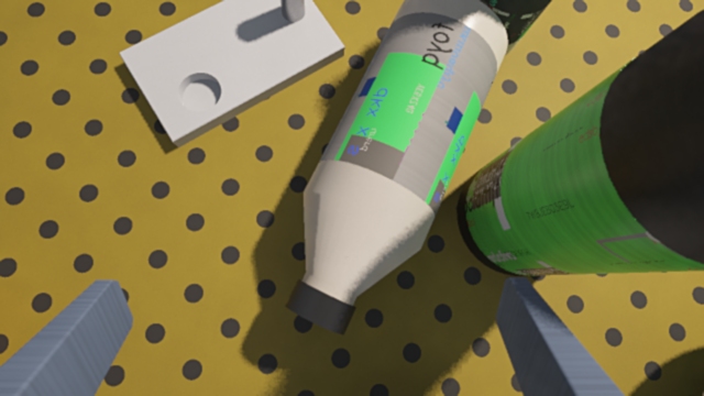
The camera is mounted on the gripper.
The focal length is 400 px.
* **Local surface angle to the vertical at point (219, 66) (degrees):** 90
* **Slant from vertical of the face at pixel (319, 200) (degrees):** 38
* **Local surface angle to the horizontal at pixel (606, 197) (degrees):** 90
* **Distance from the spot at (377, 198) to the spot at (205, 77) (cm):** 13.6
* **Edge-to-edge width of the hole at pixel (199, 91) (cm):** 2.4
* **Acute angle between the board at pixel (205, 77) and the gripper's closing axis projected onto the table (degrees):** 33
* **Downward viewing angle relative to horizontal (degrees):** 77
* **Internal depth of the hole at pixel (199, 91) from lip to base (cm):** 0.7
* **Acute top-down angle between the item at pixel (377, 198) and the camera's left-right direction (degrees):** 65
